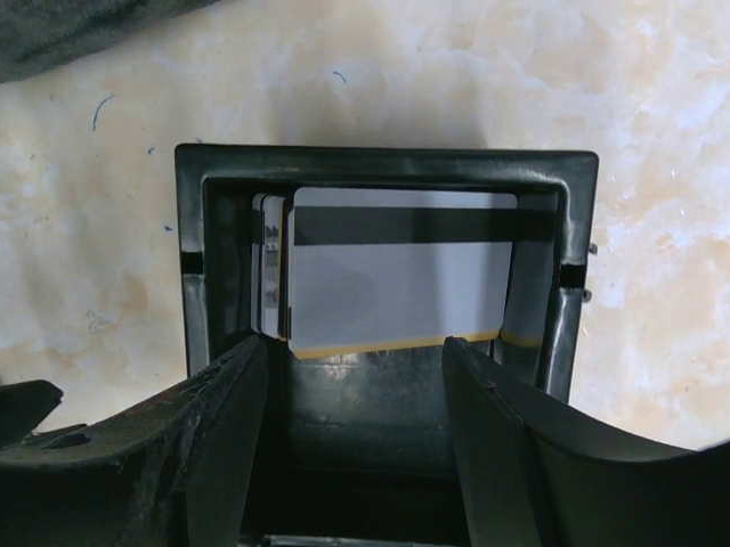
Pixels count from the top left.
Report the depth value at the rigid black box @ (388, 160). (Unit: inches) 5.6in from the camera.
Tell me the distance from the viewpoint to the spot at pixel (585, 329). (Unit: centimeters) 22.4cm from the camera.
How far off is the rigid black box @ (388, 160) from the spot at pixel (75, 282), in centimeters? Close to 17.9cm.
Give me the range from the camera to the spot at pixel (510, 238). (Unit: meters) 0.188m.
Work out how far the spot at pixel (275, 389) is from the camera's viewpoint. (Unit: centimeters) About 24.0cm.
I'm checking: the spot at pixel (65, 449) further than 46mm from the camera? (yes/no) Yes.
